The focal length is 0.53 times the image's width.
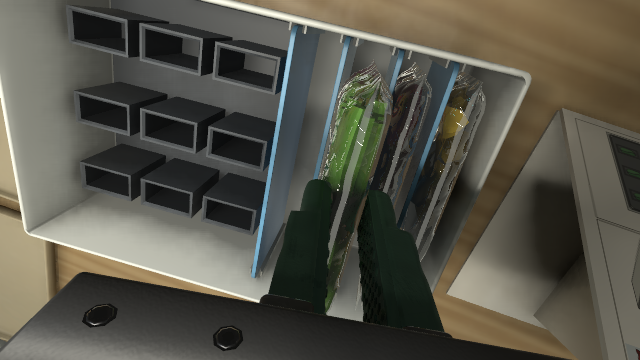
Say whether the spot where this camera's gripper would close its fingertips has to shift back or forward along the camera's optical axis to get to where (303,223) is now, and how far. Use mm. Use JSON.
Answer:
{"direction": "back", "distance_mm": 39}

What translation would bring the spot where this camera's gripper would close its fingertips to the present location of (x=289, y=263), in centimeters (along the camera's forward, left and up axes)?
(-5.8, 1.9, -1.2)

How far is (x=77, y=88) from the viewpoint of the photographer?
0.269 metres

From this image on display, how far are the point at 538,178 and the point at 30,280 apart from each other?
570 millimetres

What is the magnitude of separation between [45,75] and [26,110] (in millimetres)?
28

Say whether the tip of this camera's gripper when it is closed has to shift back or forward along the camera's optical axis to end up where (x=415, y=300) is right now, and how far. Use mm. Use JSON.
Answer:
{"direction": "back", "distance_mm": 62}

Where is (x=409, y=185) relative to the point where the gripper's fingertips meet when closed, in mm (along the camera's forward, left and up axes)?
(65, -45, 7)

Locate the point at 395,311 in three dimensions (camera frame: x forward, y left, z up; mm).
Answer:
(86, -19, -33)

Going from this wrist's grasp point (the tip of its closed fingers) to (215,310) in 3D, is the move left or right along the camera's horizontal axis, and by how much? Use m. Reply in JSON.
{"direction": "left", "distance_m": 0.029}

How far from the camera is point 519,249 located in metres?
0.306

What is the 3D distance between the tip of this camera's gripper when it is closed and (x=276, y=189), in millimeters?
110

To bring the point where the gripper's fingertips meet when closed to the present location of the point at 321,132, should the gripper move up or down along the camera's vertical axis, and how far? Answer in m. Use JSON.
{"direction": "up", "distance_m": 0.051}

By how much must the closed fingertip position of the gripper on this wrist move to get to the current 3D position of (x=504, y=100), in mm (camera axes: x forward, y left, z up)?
(31, -87, 53)

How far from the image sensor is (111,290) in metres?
0.060

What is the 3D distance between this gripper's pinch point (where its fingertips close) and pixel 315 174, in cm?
7.0

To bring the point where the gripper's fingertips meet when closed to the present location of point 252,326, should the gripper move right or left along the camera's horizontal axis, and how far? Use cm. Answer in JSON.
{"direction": "left", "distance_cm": 2.2}

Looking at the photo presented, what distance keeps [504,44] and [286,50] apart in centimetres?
16.0

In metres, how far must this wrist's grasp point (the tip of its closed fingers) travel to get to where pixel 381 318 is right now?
0.070

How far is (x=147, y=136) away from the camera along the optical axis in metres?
0.262

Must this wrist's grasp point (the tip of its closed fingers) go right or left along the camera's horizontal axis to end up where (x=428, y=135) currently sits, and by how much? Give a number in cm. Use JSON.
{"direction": "right", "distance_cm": 5.2}
